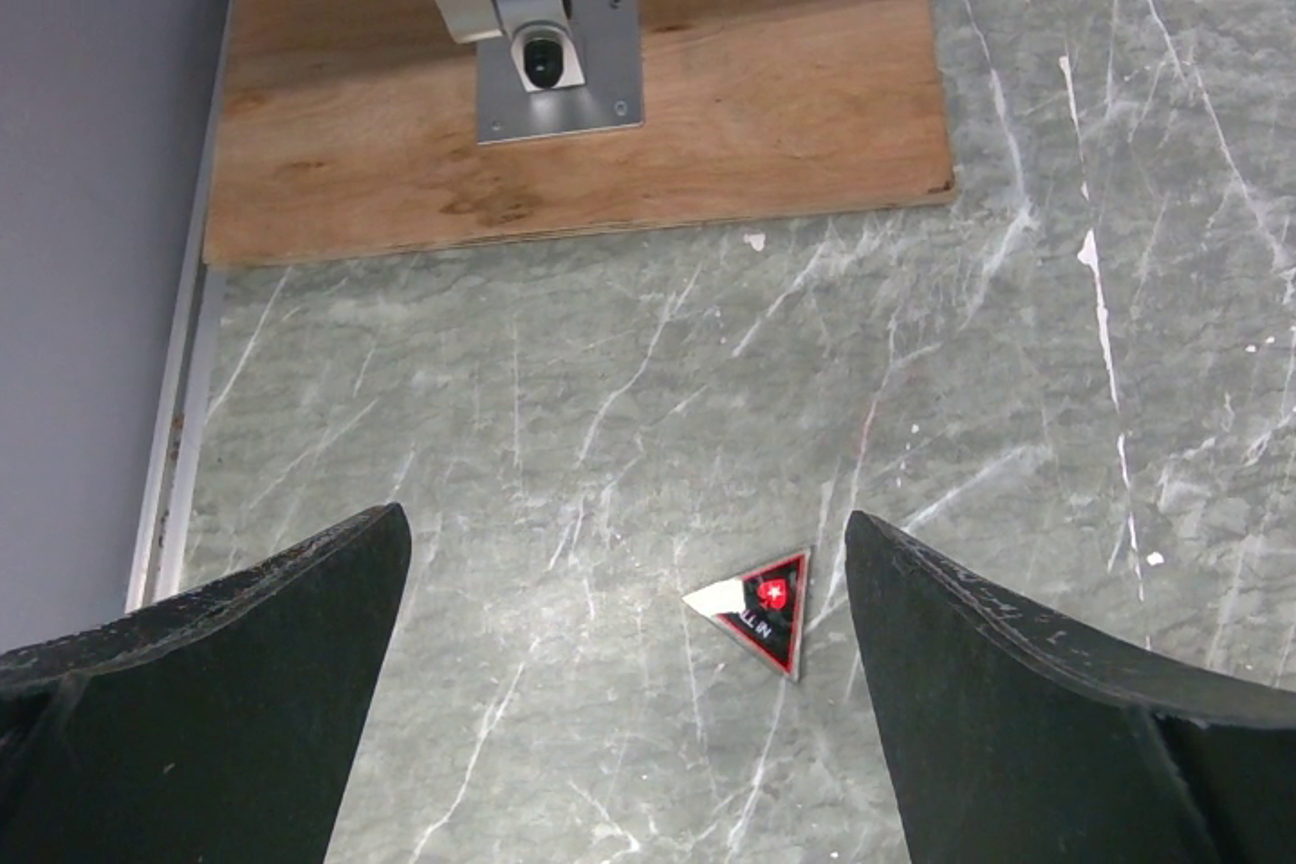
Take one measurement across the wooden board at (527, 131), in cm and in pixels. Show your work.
Physical span ≈ 44.1 cm
Edge pixels: (217, 131), (946, 131)
Apparent span = 946 − 217 = 729 px
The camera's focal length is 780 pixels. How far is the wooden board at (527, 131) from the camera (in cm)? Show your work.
Distance from the camera = focal length × physical span ÷ apparent span = 780 × 44.1 ÷ 729 = 47.2 cm
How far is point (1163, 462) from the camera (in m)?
0.384
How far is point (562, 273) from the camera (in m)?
0.449
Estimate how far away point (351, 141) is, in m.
0.473
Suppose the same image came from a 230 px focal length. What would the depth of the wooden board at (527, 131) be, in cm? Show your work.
Distance from the camera = focal length × physical span ÷ apparent span = 230 × 44.1 ÷ 729 = 13.9 cm
